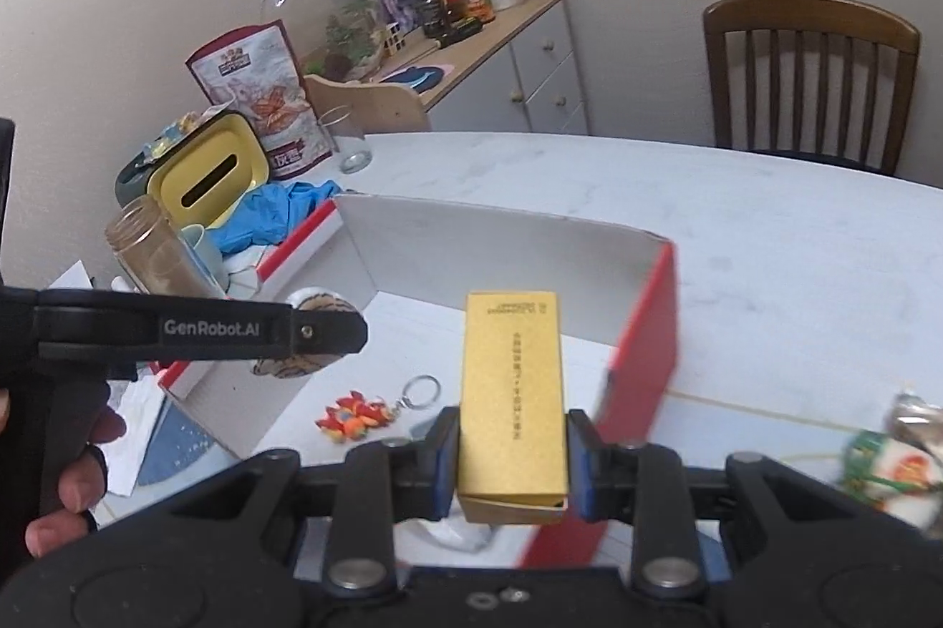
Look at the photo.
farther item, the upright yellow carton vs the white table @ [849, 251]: The white table.
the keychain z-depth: 37 centimetres.
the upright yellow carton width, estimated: 3 centimetres.
